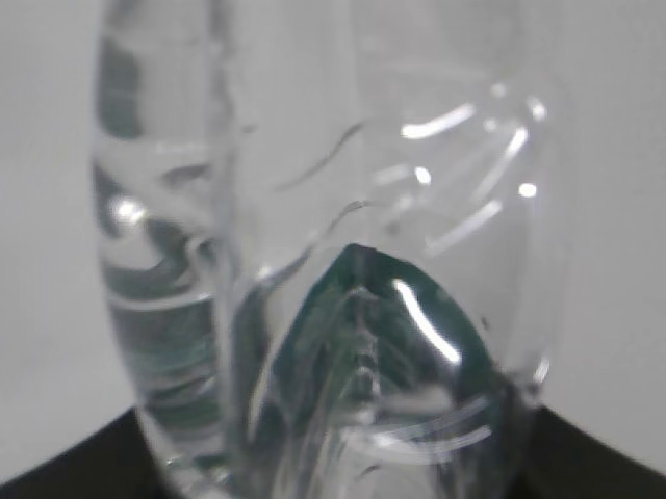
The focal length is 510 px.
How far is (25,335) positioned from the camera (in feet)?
0.89

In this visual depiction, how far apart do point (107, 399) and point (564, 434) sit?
1.104ft

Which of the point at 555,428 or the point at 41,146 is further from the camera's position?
the point at 41,146

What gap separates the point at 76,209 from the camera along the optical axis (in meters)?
0.30

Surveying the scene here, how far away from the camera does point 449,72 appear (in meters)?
0.32

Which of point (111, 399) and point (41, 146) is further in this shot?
point (111, 399)

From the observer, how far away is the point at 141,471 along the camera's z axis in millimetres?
64

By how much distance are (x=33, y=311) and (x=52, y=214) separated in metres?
0.05

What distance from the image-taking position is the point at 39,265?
278mm

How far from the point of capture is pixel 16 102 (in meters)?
0.26

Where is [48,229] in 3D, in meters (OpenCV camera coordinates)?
(-0.157, -0.001, 0.283)

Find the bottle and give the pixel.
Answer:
(333, 261)

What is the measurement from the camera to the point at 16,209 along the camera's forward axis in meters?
0.26

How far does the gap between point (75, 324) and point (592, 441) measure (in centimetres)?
30.5

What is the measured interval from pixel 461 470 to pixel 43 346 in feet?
0.88

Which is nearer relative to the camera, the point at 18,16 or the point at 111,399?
the point at 18,16

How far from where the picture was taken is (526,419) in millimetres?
79

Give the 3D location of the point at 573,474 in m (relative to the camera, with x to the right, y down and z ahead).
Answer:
(0.029, 0.030, 0.062)
